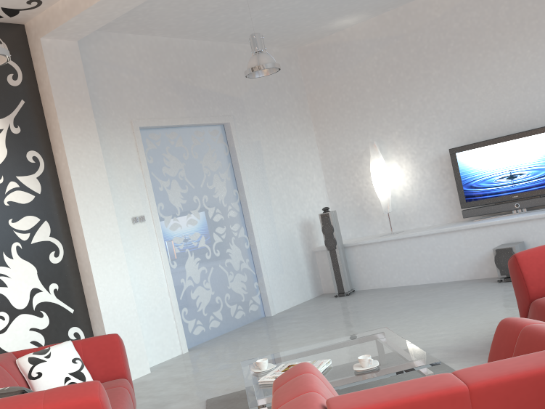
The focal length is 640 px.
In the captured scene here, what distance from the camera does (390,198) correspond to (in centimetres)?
842

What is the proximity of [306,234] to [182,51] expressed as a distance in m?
2.96

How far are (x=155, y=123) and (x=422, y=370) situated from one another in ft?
14.6

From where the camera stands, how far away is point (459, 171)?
7.85m

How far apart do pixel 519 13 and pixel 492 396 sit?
6.64 meters

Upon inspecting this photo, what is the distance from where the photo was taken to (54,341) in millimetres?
5779

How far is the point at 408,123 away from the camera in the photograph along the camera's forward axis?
8.46m

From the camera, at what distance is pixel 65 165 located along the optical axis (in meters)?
6.00

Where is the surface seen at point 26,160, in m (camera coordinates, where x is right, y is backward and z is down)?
(-2.24, -5.88, -0.40)

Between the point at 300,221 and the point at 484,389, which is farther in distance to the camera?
the point at 300,221

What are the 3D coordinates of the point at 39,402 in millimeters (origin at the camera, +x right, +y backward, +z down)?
(-1102, -3028, 934)

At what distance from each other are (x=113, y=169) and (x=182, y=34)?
1936 millimetres

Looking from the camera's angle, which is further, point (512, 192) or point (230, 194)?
point (230, 194)

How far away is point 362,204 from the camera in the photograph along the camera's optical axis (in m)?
9.06

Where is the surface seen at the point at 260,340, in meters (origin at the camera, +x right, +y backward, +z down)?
(-0.12, -6.68, 1.42)

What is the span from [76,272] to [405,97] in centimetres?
476

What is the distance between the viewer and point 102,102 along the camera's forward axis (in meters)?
6.63

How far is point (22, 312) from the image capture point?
5604mm

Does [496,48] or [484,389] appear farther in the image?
[496,48]

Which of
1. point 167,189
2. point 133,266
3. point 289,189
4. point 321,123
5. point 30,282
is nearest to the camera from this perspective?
point 30,282

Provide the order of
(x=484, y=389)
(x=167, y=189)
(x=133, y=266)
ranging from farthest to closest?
(x=167, y=189) → (x=133, y=266) → (x=484, y=389)

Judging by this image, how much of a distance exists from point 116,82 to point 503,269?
15.1 feet

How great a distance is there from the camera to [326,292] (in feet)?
29.2
